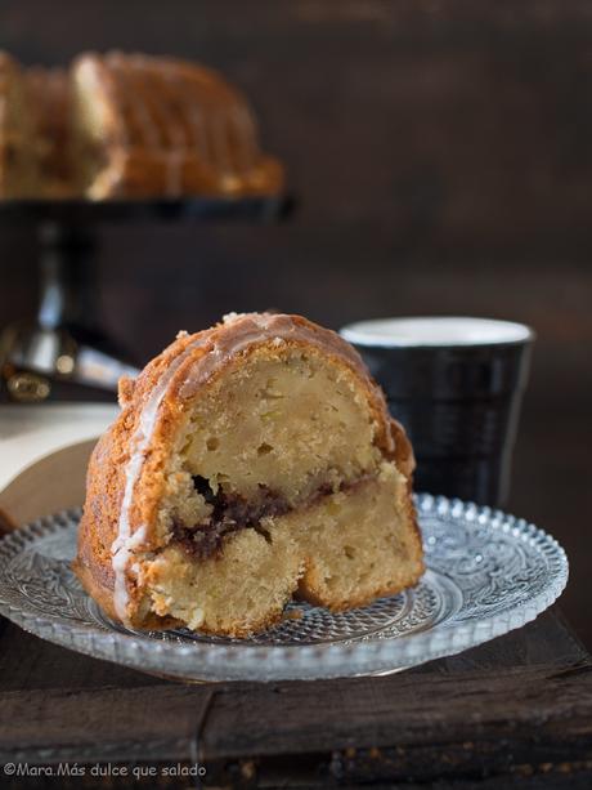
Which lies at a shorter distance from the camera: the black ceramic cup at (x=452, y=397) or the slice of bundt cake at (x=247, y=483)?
slice of bundt cake
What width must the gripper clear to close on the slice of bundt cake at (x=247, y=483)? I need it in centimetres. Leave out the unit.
8.4
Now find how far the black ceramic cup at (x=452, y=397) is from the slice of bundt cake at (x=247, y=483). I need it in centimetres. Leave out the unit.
13.0
